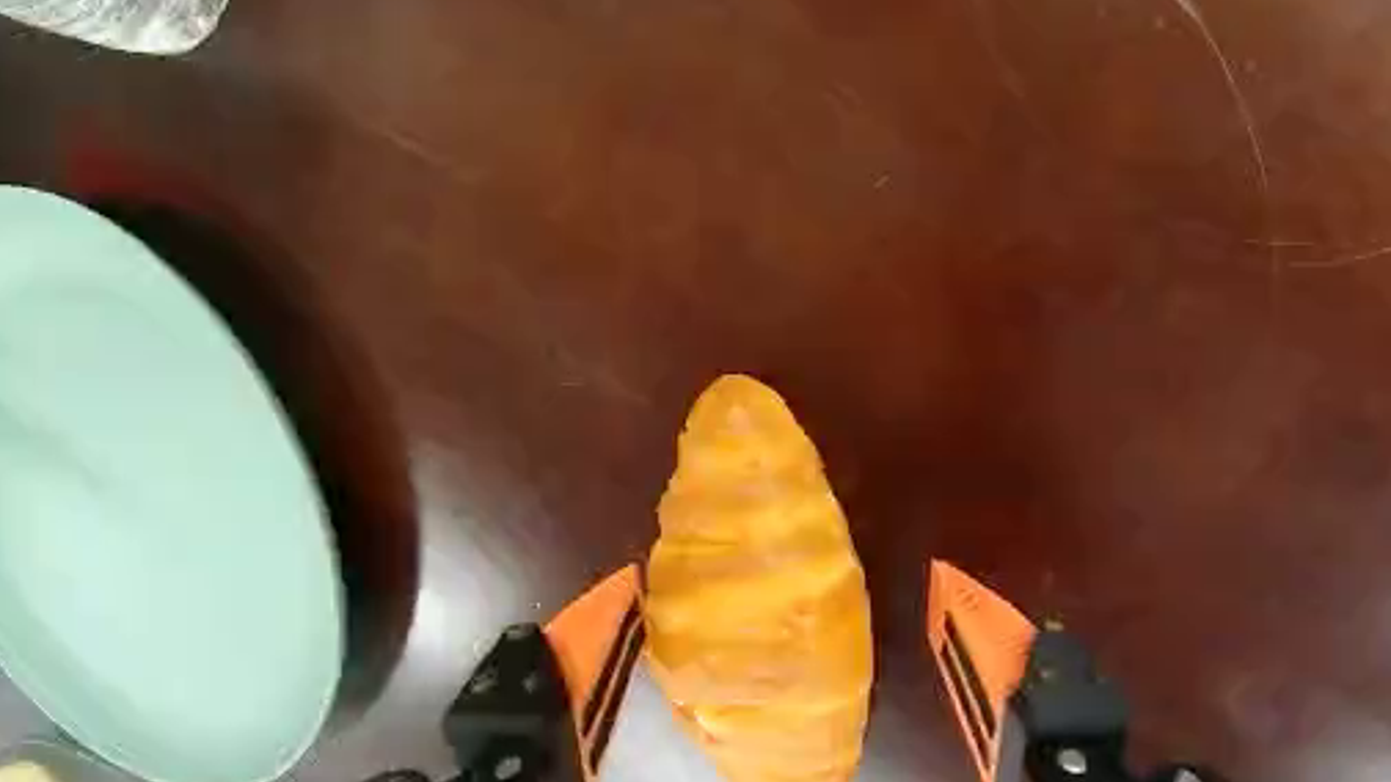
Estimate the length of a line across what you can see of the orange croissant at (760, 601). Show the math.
Actual size ≈ 5.9 cm
Edge pixels: (645, 601), (866, 601)
Size in the image = 866 - 645 = 221 px
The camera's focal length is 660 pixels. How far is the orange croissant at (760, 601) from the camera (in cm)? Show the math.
Depth = focal length · actual size / size in the image = 660 · 5.9 / 221 = 17.6 cm
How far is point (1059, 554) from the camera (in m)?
0.184
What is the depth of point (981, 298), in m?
0.170
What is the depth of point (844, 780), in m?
0.192
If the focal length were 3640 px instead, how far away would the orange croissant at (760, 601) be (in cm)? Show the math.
Depth = focal length · actual size / size in the image = 3640 · 5.9 / 221 = 97.2 cm
